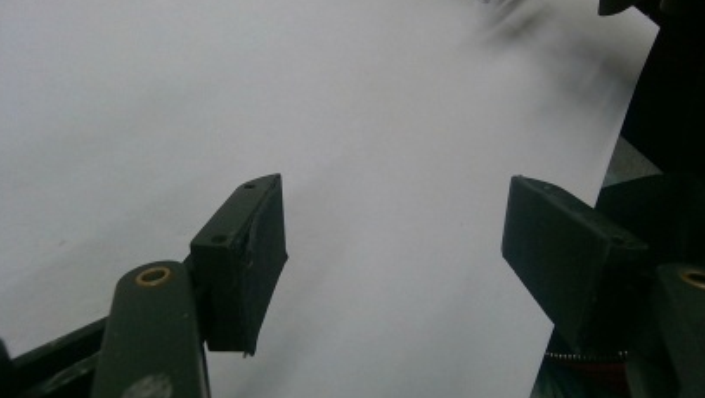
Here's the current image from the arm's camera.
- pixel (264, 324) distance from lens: 14.9 cm.
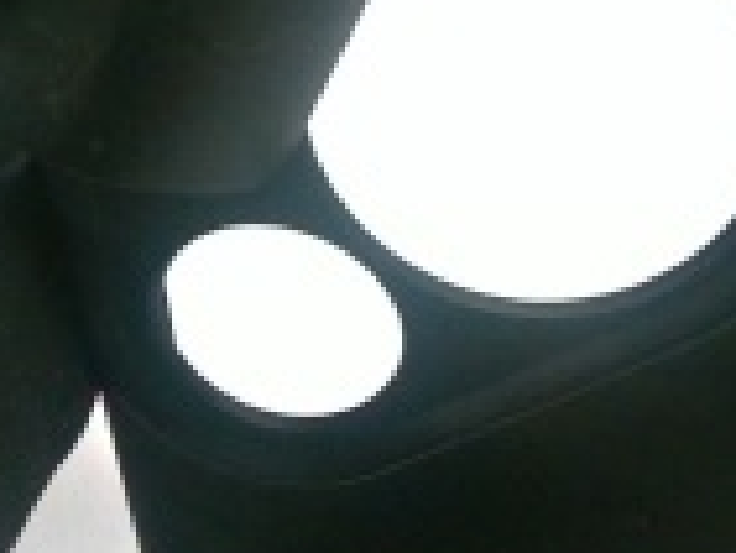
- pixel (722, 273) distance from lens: 7.8 cm.
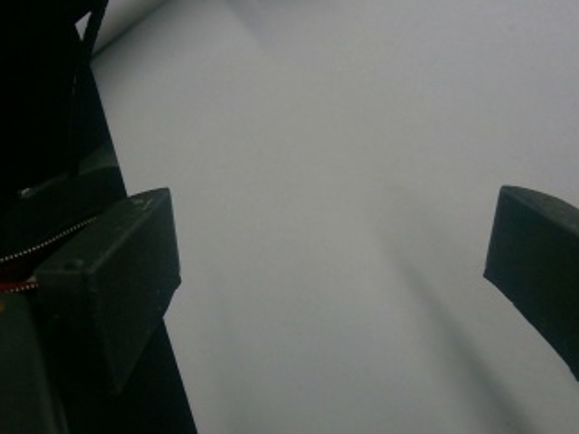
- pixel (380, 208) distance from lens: 18.7 cm.
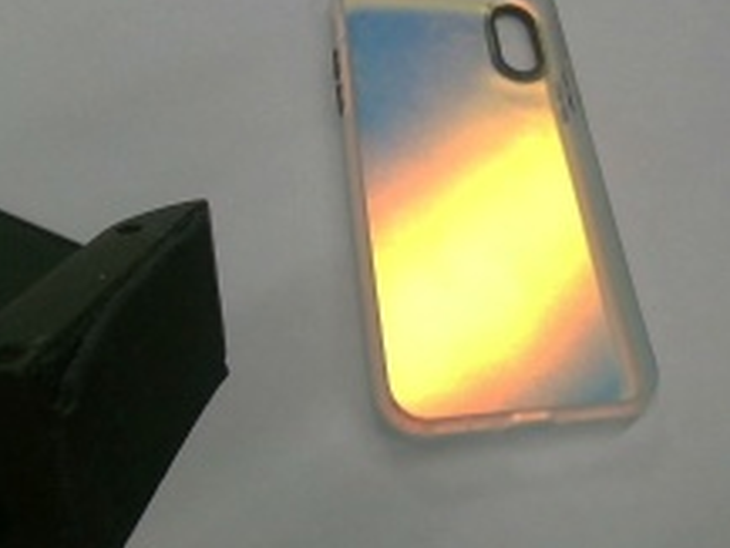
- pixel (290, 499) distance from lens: 16.8 cm.
